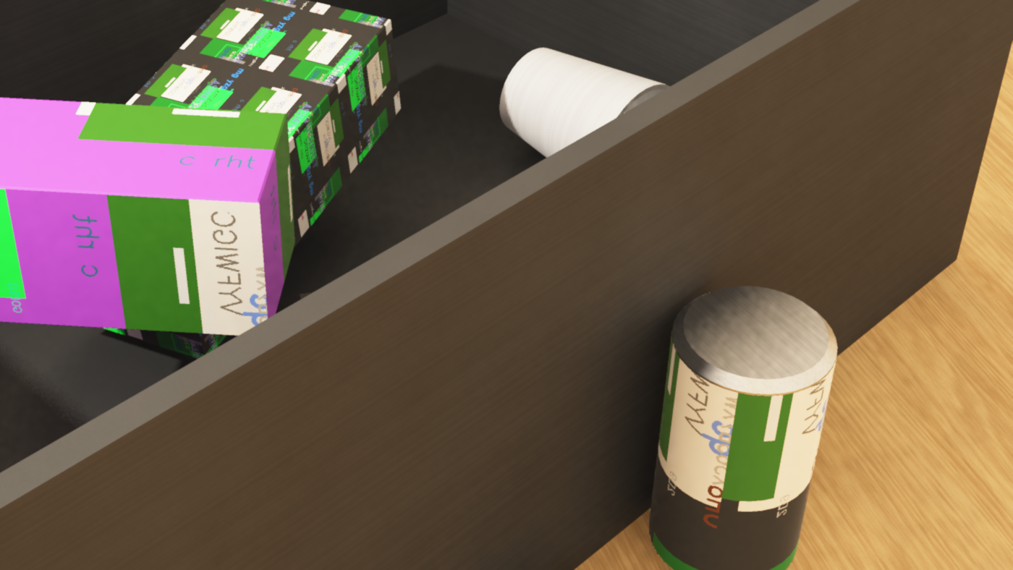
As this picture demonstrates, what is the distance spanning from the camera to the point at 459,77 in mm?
1012

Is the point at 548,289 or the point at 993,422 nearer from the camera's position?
the point at 548,289

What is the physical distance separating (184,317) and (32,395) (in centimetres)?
14.9

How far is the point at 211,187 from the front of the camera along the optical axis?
2.069 ft

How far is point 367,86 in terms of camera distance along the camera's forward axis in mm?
827

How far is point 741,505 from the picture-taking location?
65.1 centimetres

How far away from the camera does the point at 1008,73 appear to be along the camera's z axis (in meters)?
1.040

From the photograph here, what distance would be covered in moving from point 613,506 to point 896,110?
0.732 ft

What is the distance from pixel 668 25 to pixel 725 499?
1.232 feet

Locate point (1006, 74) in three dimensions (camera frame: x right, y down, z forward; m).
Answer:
(0.327, -0.137, 1.038)

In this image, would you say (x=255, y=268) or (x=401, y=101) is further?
(x=401, y=101)

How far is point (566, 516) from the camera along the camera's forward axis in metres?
0.666

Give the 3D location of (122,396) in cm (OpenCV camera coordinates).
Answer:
(-18.6, 5.4, 77.0)

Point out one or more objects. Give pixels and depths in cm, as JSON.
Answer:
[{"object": "can", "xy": [739, 430], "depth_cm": 62.5}]

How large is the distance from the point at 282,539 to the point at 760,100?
0.840 feet

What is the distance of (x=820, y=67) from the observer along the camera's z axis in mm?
651

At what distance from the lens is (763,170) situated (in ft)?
2.151

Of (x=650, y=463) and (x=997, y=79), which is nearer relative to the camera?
(x=650, y=463)
